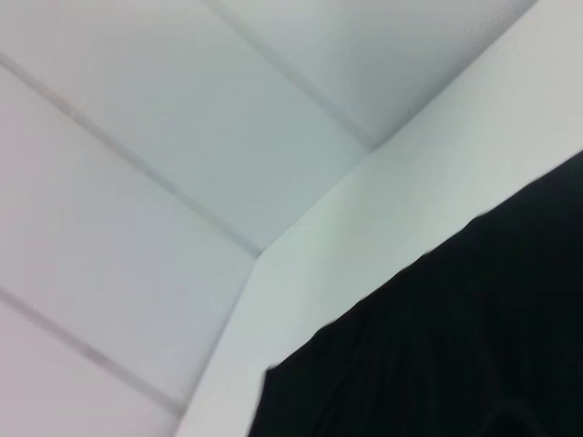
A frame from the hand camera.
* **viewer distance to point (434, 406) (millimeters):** 433
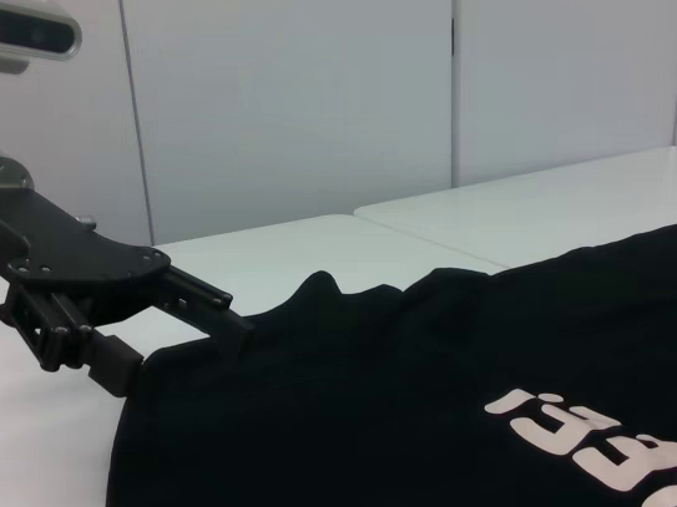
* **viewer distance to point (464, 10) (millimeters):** 967
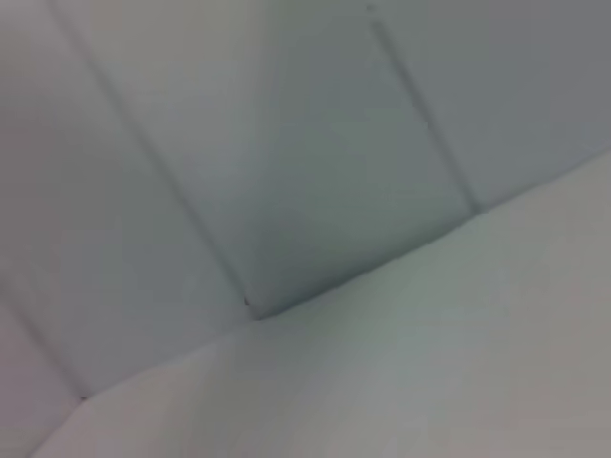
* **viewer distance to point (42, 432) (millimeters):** 994
